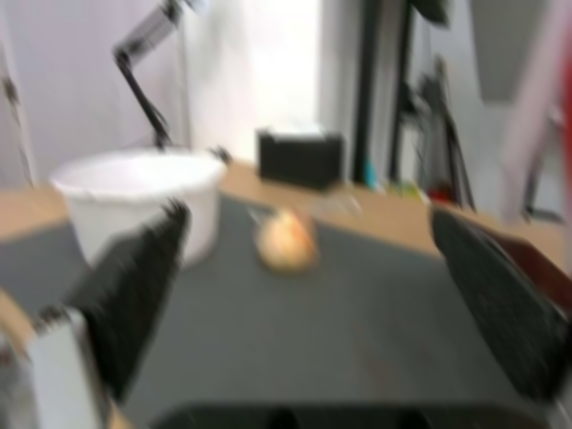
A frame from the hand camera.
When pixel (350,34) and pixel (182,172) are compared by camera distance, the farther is pixel (350,34).
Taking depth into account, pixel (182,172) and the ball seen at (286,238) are 0.256 m apart.
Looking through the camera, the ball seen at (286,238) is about 0.404 m away.
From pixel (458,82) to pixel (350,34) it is 2.041 m.
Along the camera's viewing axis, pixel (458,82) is 2.482 m out.
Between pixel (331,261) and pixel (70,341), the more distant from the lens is pixel (331,261).
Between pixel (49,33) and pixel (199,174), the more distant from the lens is pixel (49,33).
